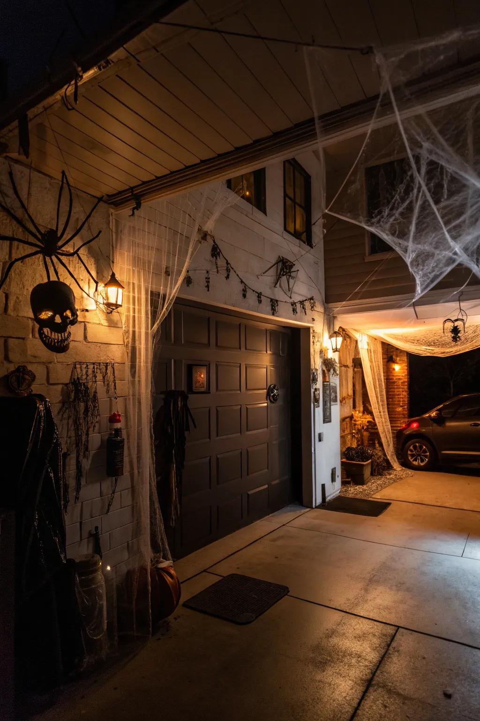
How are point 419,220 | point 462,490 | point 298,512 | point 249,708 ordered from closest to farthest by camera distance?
1. point 249,708
2. point 419,220
3. point 298,512
4. point 462,490

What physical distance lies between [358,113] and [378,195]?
5.26 m

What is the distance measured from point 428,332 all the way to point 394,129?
5.44m

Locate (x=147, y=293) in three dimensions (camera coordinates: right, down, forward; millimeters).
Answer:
(-768, -561, 3520)

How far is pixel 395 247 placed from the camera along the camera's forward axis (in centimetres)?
478

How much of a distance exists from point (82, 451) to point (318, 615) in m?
2.31

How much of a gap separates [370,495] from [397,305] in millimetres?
3234

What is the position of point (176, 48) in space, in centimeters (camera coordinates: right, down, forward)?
(-28, -137, 186)

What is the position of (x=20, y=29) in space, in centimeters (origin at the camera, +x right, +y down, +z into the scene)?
(-131, -197, 252)

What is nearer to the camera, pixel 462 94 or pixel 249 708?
pixel 462 94

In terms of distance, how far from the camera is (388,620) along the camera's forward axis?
336cm

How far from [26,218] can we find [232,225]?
8.83 feet

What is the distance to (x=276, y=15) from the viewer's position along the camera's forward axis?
5.68ft

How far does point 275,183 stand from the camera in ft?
20.4

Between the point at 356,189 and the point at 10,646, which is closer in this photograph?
the point at 10,646

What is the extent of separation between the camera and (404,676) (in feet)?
8.90

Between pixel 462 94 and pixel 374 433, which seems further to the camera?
pixel 374 433

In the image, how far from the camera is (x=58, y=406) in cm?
294

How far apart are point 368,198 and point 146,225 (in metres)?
4.75

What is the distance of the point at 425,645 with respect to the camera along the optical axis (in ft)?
9.96

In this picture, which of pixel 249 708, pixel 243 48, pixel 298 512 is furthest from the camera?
pixel 298 512

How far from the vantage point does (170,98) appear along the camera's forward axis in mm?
2227

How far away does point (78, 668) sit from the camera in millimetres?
2711
